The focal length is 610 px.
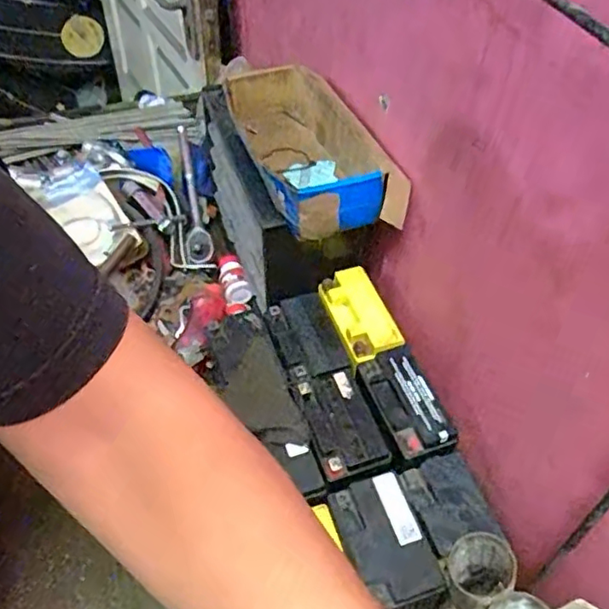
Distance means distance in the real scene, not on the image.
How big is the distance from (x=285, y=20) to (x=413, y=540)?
72.3cm

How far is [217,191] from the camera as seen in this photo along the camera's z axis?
0.885 metres

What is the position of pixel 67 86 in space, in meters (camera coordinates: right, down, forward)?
(-0.767, -0.706, 1.983)

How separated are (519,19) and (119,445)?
1.218 feet

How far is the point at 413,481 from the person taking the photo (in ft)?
1.879

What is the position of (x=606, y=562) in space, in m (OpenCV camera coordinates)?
(0.220, 0.188, 0.436)

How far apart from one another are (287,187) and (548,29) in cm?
26.8

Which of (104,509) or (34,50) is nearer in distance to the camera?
(104,509)

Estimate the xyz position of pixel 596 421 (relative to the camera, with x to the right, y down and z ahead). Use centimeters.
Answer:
(20.8, 8.3, 42.8)

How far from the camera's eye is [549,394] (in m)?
0.489

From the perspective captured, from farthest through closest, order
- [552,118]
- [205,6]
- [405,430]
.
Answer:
[205,6] → [405,430] → [552,118]

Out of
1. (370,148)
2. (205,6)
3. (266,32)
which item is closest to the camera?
(370,148)

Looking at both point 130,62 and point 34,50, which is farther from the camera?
point 34,50

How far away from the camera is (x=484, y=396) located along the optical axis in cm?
58.4

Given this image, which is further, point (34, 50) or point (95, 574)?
point (34, 50)

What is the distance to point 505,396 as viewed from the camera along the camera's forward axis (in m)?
0.553

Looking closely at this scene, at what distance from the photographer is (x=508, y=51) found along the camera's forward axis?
44.7 cm

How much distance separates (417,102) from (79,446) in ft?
1.624

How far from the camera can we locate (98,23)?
1.859m

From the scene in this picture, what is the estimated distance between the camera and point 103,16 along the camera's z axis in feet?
5.907

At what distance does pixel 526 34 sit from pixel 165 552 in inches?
15.38

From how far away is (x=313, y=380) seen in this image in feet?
2.105

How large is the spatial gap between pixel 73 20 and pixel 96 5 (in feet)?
0.354
